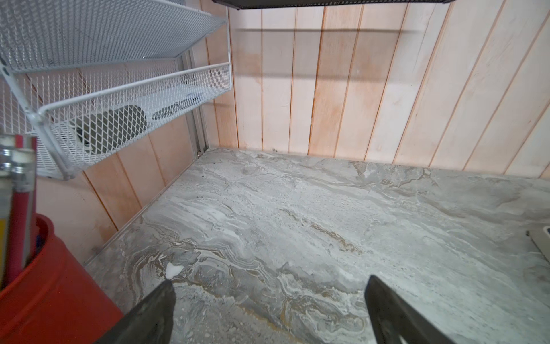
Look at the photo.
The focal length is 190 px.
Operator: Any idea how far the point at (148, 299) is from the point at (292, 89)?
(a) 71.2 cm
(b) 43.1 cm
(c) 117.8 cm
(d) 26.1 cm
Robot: b
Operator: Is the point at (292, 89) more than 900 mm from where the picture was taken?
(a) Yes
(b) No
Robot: b
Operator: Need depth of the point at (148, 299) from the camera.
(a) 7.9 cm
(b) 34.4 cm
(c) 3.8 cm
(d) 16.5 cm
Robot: a
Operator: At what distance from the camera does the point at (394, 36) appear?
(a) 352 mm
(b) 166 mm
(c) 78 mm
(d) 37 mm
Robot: a
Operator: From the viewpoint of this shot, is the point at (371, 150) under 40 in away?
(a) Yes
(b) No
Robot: a
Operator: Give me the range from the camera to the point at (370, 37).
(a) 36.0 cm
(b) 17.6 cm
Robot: a
